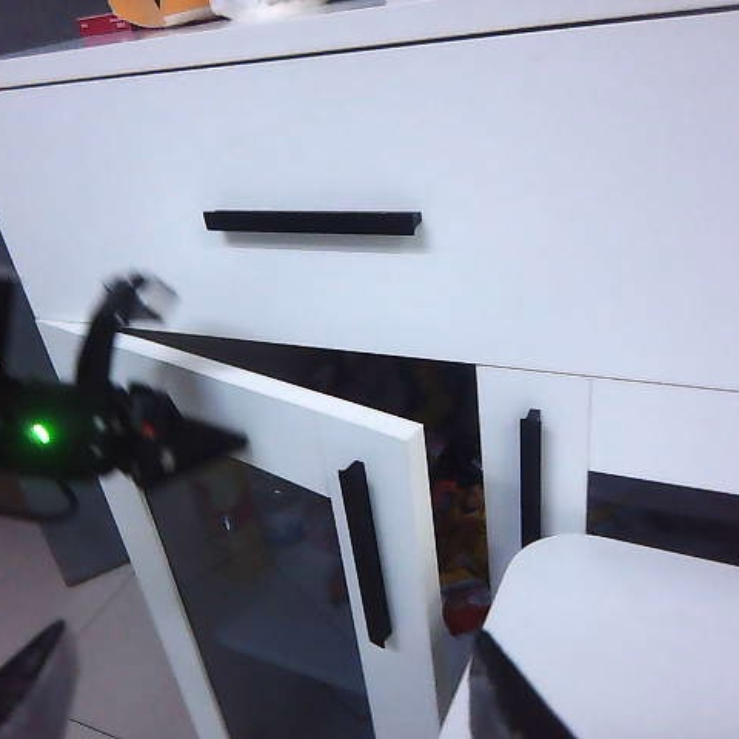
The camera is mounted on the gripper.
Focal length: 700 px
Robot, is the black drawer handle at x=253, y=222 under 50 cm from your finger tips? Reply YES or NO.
YES.
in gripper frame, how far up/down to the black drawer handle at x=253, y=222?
Down by 7.2 cm.
